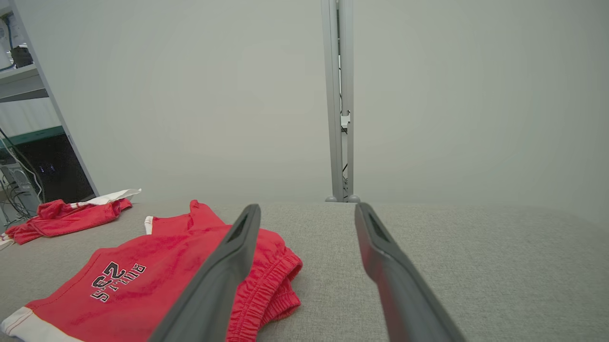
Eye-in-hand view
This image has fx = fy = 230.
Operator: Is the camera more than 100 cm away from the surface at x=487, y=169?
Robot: Nope
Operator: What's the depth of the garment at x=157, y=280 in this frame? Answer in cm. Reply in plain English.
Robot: In camera coordinates, the garment at x=157, y=280 has a depth of 26.3 cm.
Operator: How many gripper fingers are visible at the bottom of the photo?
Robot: Two gripper fingers are visible.
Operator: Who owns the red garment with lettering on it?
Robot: The owner of the garment cannot be determined from the photo.
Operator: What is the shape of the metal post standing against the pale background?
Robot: The metal post is long, straight and narrow.
